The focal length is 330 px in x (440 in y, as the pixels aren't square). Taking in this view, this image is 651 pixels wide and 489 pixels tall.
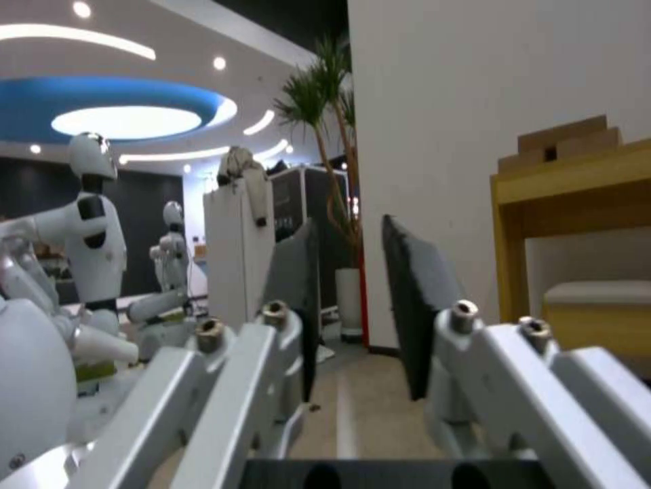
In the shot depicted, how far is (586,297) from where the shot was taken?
42.92 inches

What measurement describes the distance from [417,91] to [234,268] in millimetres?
1500

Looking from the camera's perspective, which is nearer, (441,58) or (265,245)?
(441,58)

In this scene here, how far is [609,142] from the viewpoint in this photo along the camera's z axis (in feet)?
3.825

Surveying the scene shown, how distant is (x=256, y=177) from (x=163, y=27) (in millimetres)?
3049

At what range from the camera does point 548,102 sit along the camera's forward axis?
5.266ft

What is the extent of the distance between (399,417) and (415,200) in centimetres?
104.2

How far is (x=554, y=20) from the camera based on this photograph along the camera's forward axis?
1.578 metres

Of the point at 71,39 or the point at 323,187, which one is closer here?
the point at 323,187

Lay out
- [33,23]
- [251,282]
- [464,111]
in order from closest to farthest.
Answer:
[464,111], [251,282], [33,23]

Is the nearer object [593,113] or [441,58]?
[593,113]

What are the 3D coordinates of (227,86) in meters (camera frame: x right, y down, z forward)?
(-1.644, -1.923, 5.419)

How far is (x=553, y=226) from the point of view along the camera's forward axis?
1519 millimetres

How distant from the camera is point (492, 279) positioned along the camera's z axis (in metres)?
1.787

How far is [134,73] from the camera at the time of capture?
4901 mm

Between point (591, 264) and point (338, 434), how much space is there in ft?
4.253

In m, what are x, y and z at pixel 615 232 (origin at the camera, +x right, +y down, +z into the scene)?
(1.277, -0.031, 1.458)

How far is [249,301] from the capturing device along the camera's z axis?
222.4cm

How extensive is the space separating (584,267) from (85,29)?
5.408 meters

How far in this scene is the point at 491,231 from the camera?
1.793 metres

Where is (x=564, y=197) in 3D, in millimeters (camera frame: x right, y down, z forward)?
(1037, -145, 1437)

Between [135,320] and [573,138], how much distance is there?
3.385 meters

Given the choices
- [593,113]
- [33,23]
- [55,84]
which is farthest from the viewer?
[55,84]
